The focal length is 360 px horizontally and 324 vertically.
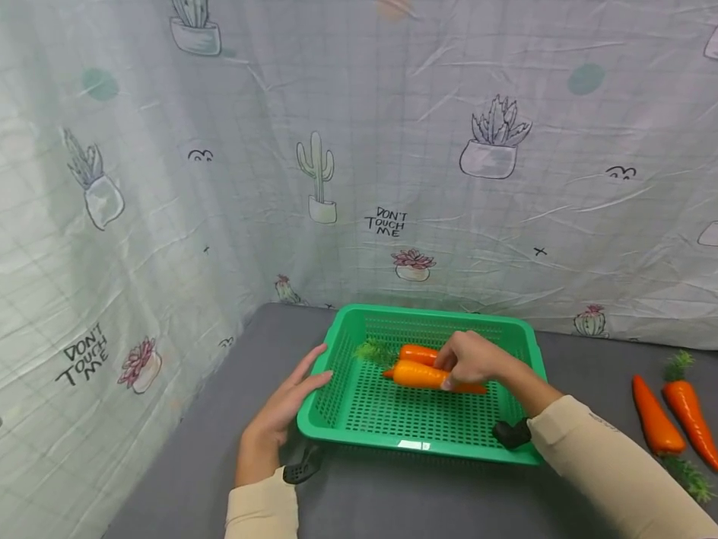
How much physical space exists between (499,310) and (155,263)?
0.604m

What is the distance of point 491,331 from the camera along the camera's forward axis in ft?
2.014

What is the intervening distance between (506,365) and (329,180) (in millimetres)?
391

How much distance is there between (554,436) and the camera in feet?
1.204

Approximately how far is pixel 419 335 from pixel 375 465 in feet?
0.794

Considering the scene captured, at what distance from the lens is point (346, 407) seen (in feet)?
1.976

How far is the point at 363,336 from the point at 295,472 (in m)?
0.281

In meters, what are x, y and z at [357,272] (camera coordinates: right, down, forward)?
(-0.002, 0.007, 0.709)

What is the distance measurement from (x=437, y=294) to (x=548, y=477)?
369mm

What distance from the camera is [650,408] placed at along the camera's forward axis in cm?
51.9

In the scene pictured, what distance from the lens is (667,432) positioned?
0.484 m

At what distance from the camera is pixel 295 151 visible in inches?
22.26

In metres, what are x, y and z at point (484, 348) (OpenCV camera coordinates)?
(0.173, 0.121, 0.475)

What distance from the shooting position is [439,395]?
0.607 metres

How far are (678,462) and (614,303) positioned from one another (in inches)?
11.05

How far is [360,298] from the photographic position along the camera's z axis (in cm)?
76.1

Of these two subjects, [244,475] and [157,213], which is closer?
[244,475]

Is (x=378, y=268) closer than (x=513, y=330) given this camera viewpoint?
No

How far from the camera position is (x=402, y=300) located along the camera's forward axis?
736mm

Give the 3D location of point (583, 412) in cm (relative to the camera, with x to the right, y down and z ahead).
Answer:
(24.8, 17.6, 36.8)

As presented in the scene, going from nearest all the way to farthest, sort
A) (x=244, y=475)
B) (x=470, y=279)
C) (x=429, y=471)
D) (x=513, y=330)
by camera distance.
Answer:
(x=244, y=475), (x=429, y=471), (x=513, y=330), (x=470, y=279)

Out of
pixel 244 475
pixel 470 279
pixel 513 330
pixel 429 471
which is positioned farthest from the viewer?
pixel 470 279

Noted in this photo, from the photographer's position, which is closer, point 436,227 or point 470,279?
point 436,227
